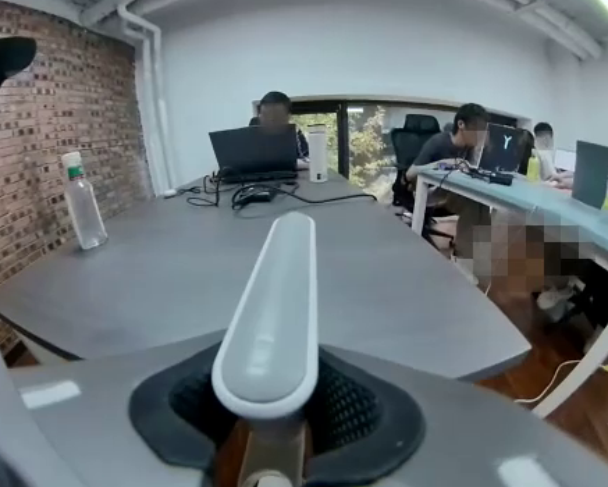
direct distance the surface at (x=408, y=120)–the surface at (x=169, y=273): 2.032 metres
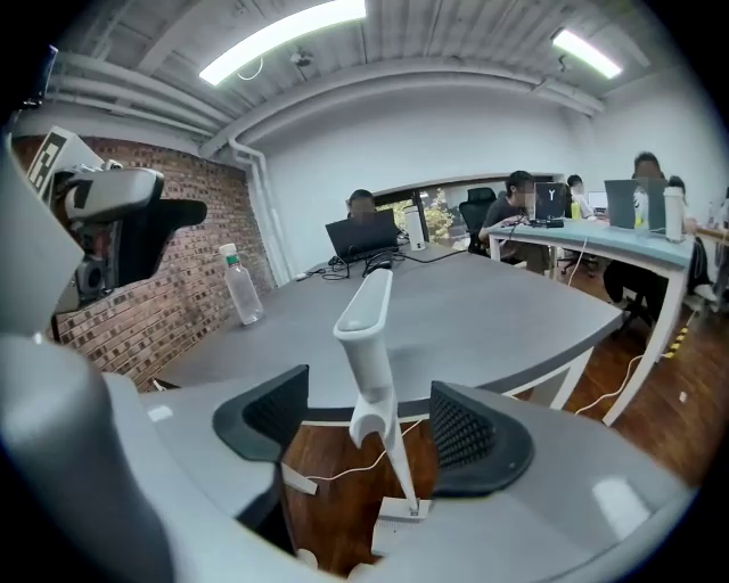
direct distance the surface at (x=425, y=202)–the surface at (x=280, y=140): 2.136 metres
